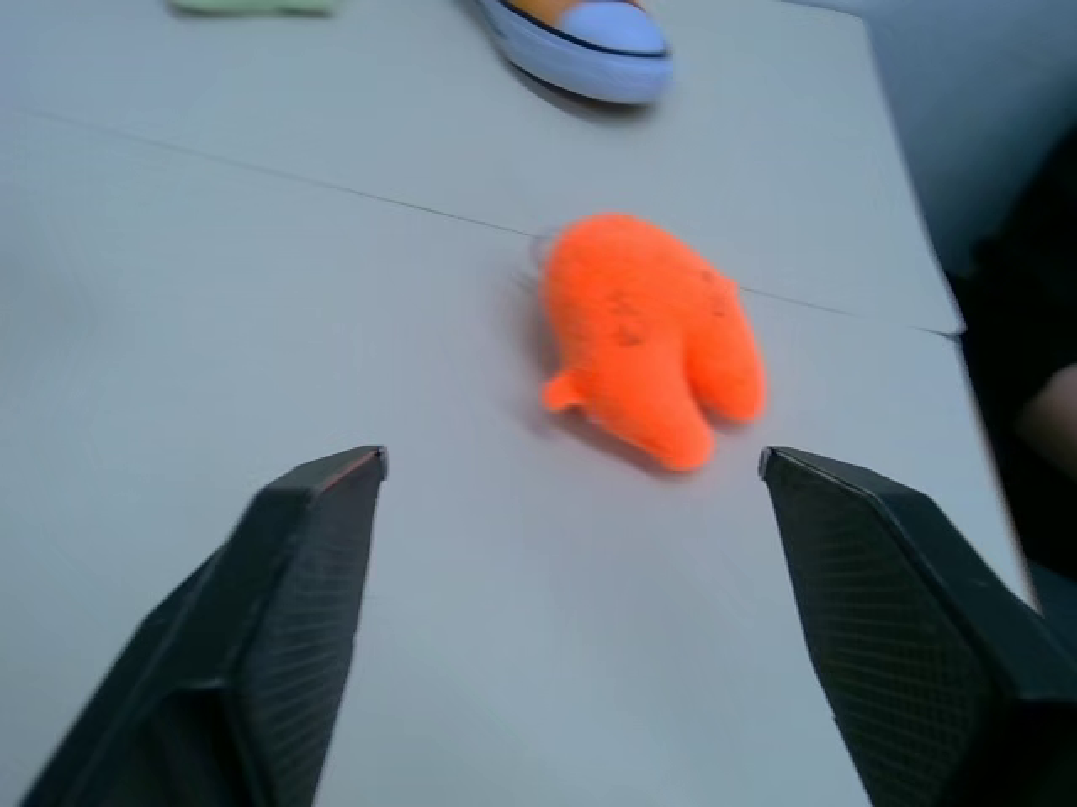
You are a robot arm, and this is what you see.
A grasp on the orange plush toy at <648, 345> requires a jaw opening of about 9.6 cm.
Seen from the camera, the orange plush toy at <648, 345> lies at a depth of 23.0 cm.
